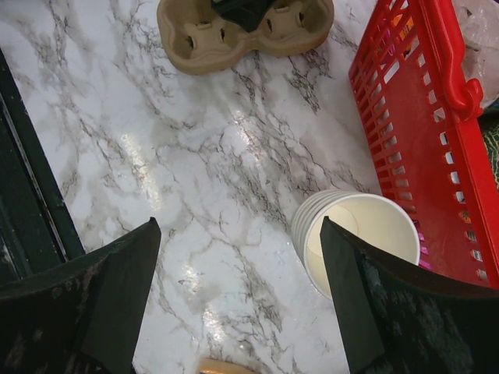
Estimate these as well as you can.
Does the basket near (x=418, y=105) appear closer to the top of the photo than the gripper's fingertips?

yes

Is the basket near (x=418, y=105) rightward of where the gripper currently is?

yes

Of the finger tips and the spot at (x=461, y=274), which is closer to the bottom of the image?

the spot at (x=461, y=274)

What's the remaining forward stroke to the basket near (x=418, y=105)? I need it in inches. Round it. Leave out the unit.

5

